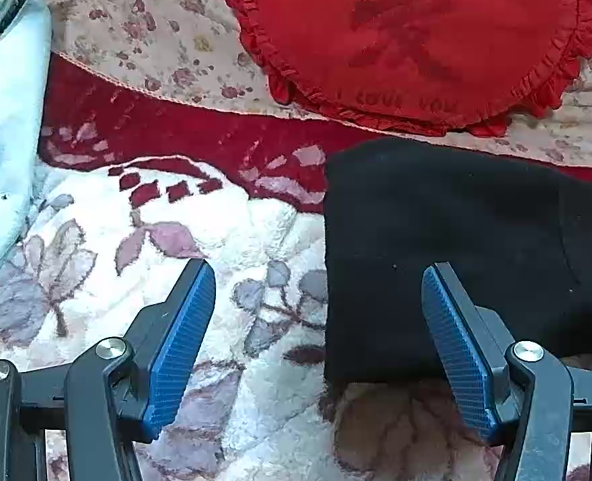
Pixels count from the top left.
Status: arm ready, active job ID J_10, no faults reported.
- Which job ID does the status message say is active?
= Job ID J_10
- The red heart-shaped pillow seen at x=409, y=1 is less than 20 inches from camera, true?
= yes
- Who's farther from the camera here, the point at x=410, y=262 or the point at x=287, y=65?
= point at x=287, y=65
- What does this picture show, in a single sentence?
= A two-fingered gripper is held over a patterned plush blanket with a folded black cloth and a red ruffled cushion on it.
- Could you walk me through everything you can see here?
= A folded black piece of cloth lies on a plush white blanket with a purple and grey leafy pattern and a dark red border. Behind it is a red cushion with a ruffled edge, resting on floral fabric, and a pale blue item shows at the left edge. Two dark gripper fingers with blue ribbed pads reach in from the bottom.
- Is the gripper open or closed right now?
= The gripper is open.
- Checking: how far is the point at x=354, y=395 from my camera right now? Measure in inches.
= 9
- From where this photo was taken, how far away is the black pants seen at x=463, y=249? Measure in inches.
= 9
